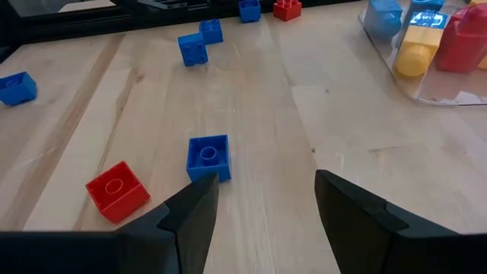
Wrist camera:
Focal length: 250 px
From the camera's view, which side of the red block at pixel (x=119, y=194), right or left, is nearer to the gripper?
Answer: right
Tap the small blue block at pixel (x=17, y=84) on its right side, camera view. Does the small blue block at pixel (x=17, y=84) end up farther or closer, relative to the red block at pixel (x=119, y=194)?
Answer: farther
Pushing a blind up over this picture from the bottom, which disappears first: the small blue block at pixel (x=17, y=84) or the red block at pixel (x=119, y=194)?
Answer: the red block
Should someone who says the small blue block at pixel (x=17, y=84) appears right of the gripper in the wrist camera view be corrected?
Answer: yes
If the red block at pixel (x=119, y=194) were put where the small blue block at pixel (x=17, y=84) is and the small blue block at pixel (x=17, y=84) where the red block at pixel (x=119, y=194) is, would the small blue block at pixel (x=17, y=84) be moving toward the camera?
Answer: yes
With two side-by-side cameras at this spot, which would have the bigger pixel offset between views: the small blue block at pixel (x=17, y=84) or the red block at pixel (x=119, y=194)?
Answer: the red block
